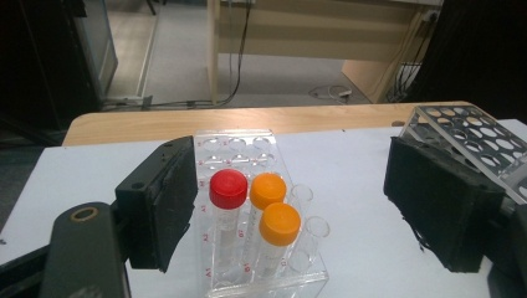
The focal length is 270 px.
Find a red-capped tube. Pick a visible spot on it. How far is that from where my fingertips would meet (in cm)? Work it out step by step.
Where the fingertips would meet: at (287, 153), depth ≈ 11.2 cm
Red-capped tube: at (228, 188), depth ≈ 14.6 cm
Ahead = object depth − fingertip depth = 14.6 − 11.2 = 3.4 cm
Right of the fingertips ≈ -2.9 cm
Down from the fingertips ≈ 1.9 cm
Total distance = √(ahead² + right² + down²) = √(3.4² + (-2.9)² + 1.9²) = 4.9 cm
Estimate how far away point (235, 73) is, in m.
1.948
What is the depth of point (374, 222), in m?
0.298
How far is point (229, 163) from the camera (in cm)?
24.0
